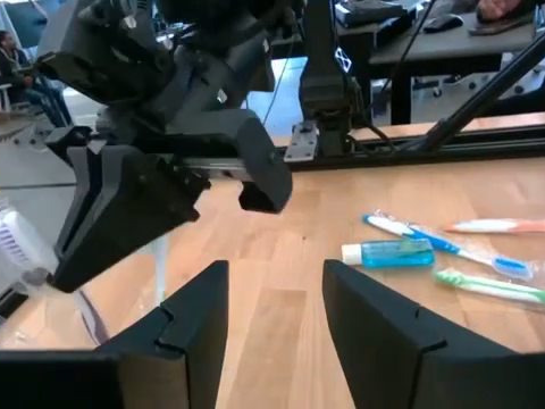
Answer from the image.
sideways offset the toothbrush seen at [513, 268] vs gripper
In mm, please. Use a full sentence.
The horizontal offset in the image from the tool tip to the toothbrush seen at [513, 268] is 245 mm right.
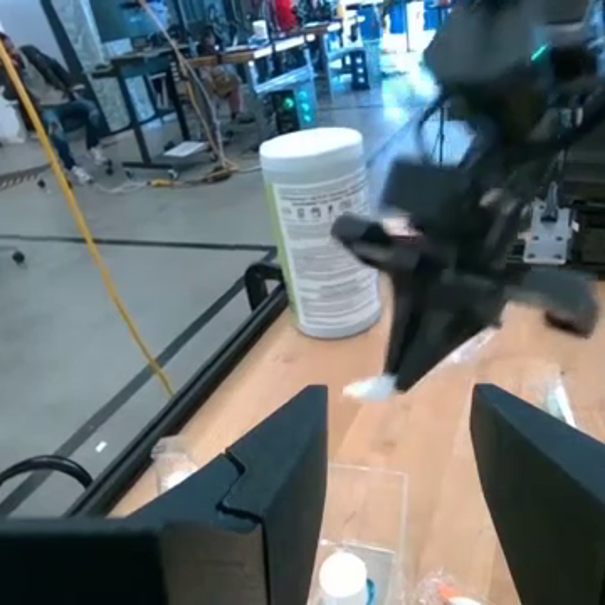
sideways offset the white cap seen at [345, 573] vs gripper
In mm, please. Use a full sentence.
The horizontal offset in the image from the tool tip to the white cap seen at [345, 573] is 11 mm left.
